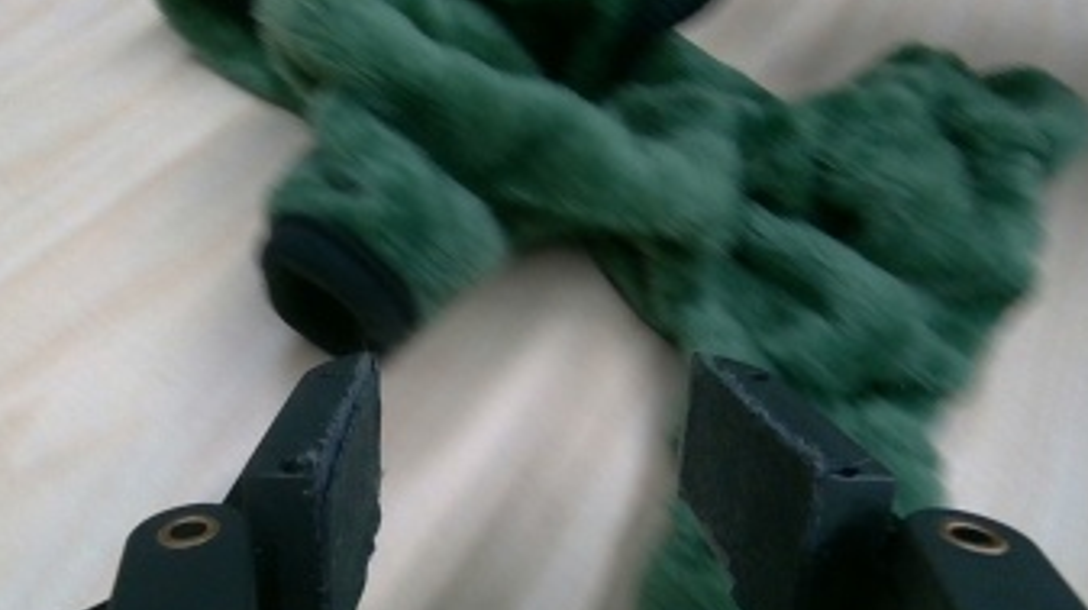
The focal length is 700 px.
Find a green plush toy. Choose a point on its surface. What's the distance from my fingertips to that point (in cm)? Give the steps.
Where the fingertips would meet: at (531, 411), depth ~ 11.4 cm
Green plush toy: at (811, 230), depth ~ 16.7 cm
Forward = object depth - fingertip depth = 16.7 - 11.4 = 5.3 cm
Right of the fingertips ~ 7.2 cm
Down from the fingertips ~ -4.0 cm
Total distance = sqrt(forward**2 + right**2 + down**2) = sqrt(5.3**2 + 7.2**2 + (-4.0)**2) = 9.8 cm
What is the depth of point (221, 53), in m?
0.21
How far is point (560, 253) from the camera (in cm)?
19.6
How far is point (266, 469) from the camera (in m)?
0.07
